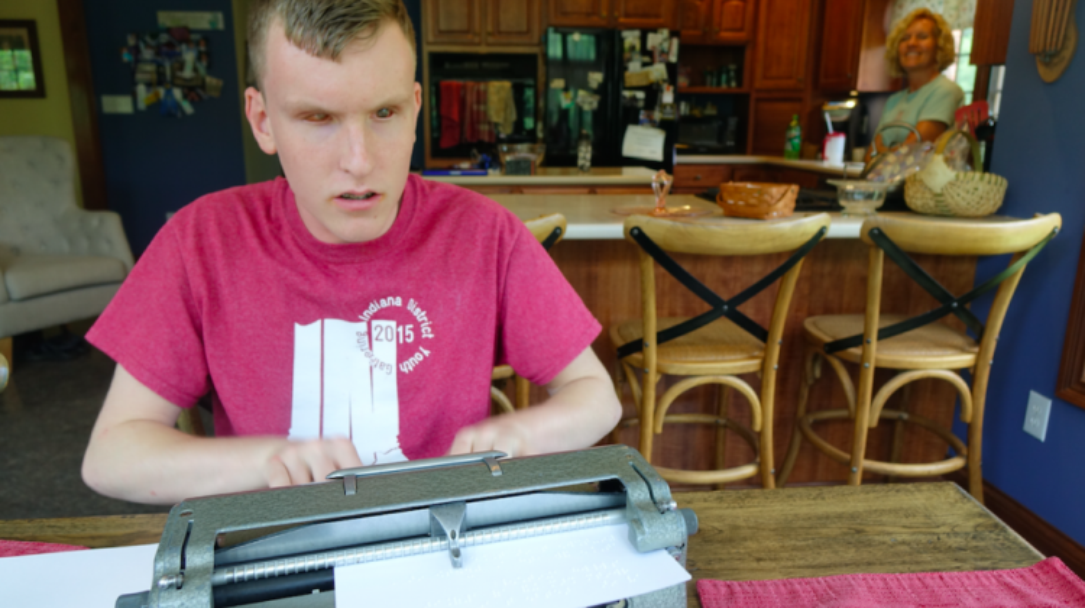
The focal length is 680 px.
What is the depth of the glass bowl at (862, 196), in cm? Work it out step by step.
Opposite edges: (826, 181), (890, 183)
True span ≈ 19.3 cm
Apparent span = √((890 − 826)² + (183 − 181)²) = 64 px
Distance = focal length × true span ÷ apparent span = 680 × 19.3 ÷ 64 = 205.1 cm
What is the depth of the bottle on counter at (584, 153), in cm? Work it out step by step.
Opposite edges: (586, 130), (582, 171)
True span ≈ 24.7 cm
Apparent span = √((586 − 582)² + (171 − 130)²) = 41 px
Distance = focal length × true span ÷ apparent span = 680 × 24.7 ÷ 41 = 409.7 cm
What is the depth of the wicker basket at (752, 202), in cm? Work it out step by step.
Opposite edges: (716, 198), (795, 202)
True span ≈ 22.1 cm
Apparent span = √((795 − 716)² + (202 − 198)²) = 79 px
Distance = focal length × true span ÷ apparent span = 680 × 22.1 ÷ 79 = 190.2 cm
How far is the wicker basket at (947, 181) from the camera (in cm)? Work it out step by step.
Opposite edges: (905, 181), (1007, 181)
True span ≈ 29.9 cm
Apparent span = 1007 − 905 = 102 px
Distance = focal length × true span ÷ apparent span = 680 × 29.9 ÷ 102 = 199.3 cm
